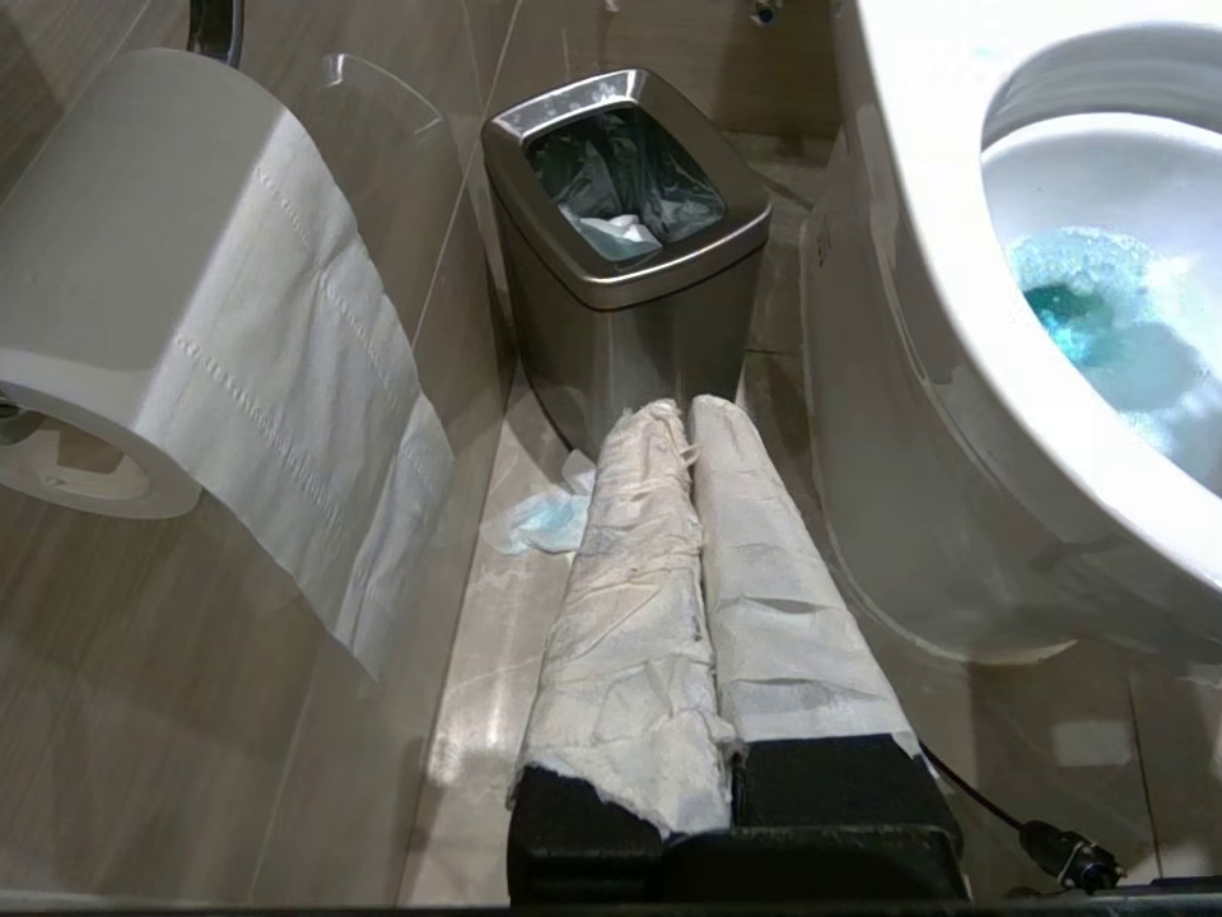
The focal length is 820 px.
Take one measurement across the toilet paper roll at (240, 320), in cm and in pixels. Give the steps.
Actual size ≈ 11.0 cm
Edges: (140, 518), (322, 159)
Size in pixels = √((322 - 140)² + (518 - 159)²) = 402 px
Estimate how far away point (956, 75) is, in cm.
51.5
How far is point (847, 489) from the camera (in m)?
0.79
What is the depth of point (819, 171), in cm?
108.5
